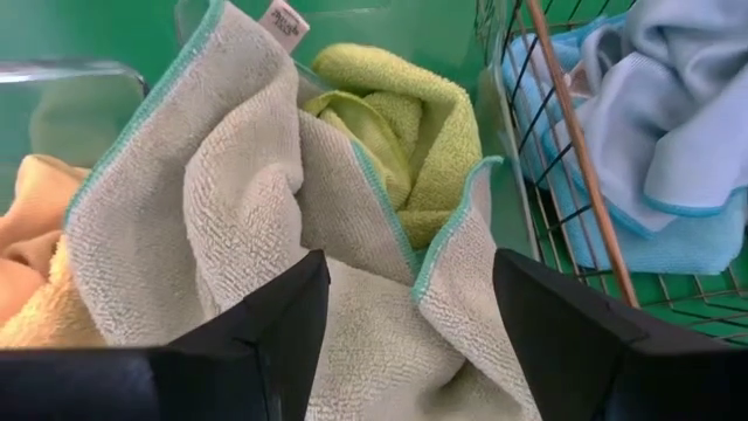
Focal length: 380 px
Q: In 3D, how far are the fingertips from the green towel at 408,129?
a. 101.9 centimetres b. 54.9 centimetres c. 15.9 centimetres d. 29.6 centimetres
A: c. 15.9 centimetres
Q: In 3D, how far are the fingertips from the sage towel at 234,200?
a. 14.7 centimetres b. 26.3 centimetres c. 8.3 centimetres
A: c. 8.3 centimetres
